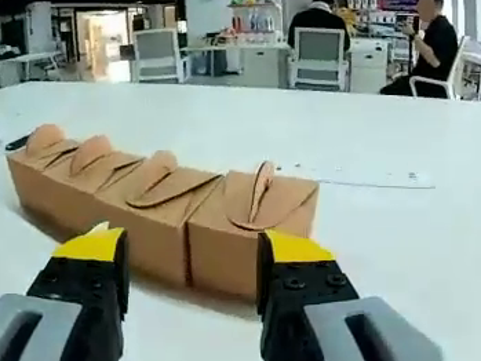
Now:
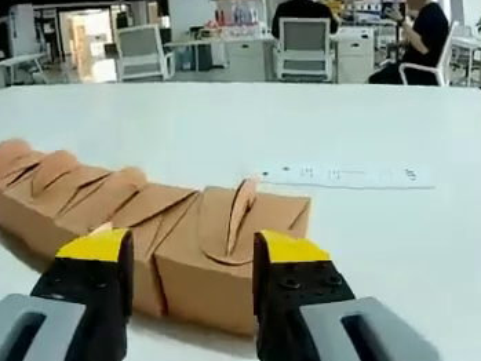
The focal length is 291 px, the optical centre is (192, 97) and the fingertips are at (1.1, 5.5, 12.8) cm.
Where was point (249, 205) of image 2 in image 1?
[268, 184]
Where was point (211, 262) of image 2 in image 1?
[238, 229]
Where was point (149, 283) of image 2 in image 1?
[179, 252]
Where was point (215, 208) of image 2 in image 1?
[238, 188]
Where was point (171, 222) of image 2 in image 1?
[200, 198]
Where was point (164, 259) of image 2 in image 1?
[197, 226]
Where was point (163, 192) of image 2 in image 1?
[192, 174]
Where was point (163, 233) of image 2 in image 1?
[193, 206]
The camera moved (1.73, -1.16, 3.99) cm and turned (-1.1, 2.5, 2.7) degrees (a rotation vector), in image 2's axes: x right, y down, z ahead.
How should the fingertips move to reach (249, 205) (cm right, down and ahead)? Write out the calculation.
Same point in image 1: (268, 184)
Lens distortion: small
Corrected for the turn = (268, 184) rotated by (1.1, -2.5, -2.7) degrees = (258, 174)
Shift in y = 174 - 205 = -31 px
Pixels from centre = 174 - 97 = 77 px
Depth = (focal length · move down - pixels from centre · move ahead) / shift = (291 · (-1.16) - 77 · 3.99) / (-31) = (-337.56 - 307.23) / (-31) = -644.79 / (-31) = 20.8 cm
Right of the camera ≈ 4.3 cm
Down from the camera ≈ 8.3 cm
Offset = (right, down, depth) - fingertips = (4.3, 8.3, 20.8) - (1.1, 5.5, 12.8) = (3.2, 2.8, 8.0) cm
Between the fingers? no
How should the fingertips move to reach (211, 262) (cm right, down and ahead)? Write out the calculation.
Same point in image 1: (238, 229)
Lens distortion: too large to triangulate
Depth ≈ 16.5 cm
Right of the camera ≈ 1.2 cm
Down from the camera ≈ 10.6 cm
Offset = (right, down, depth) - fingertips = (1.2, 10.6, 16.5) - (1.1, 5.5, 12.8) = (0.1, 5.1, 3.7) cm
Between the fingers? no
